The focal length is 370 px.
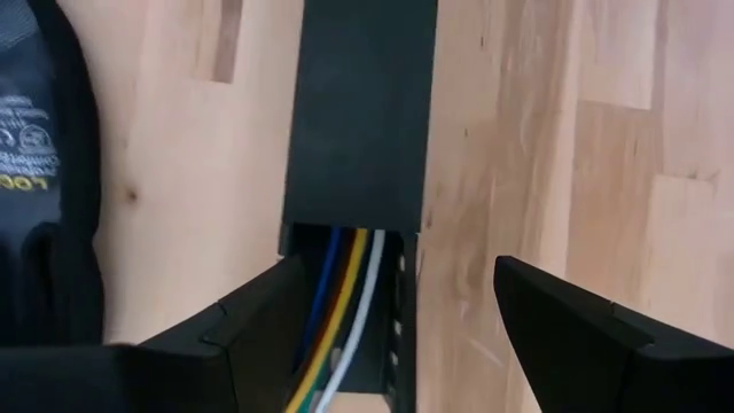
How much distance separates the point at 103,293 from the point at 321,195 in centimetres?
11.8

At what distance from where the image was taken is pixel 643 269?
20.2 centimetres

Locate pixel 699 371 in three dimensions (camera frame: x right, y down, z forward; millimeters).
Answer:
(43, 21, 48)

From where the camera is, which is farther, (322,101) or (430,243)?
(430,243)

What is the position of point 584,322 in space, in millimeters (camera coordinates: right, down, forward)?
(40, 21, 69)

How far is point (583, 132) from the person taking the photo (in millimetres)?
203

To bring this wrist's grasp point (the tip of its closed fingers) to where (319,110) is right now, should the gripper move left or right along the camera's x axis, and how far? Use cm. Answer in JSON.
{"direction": "left", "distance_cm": 2.8}

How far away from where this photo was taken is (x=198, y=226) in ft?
0.577

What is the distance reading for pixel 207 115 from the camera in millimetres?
179

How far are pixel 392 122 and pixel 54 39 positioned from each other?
6.15 inches

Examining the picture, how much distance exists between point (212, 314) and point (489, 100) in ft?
0.579

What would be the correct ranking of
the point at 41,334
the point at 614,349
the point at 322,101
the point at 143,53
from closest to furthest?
1. the point at 614,349
2. the point at 322,101
3. the point at 41,334
4. the point at 143,53

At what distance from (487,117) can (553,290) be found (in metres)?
0.135

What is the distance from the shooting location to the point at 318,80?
131mm

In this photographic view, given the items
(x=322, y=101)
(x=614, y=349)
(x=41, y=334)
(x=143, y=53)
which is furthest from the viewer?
(x=143, y=53)

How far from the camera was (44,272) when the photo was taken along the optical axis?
0.514 ft

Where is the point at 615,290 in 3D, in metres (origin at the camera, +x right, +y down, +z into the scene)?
(0.133, 0.044, 0.199)

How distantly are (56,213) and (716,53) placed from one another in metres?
0.355

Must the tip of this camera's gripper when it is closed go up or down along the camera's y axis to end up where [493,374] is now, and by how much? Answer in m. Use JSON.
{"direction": "down", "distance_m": 0.065}

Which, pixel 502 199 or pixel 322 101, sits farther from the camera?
pixel 502 199

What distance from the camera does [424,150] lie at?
0.440 ft

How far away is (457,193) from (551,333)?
0.389 ft

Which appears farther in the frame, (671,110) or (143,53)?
(671,110)

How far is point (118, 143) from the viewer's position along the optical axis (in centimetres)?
17.4

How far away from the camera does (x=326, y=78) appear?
0.131 m

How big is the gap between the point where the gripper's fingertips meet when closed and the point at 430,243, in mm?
82

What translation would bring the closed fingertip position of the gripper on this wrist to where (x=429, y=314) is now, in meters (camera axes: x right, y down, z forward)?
(0.020, 0.034, 0.077)
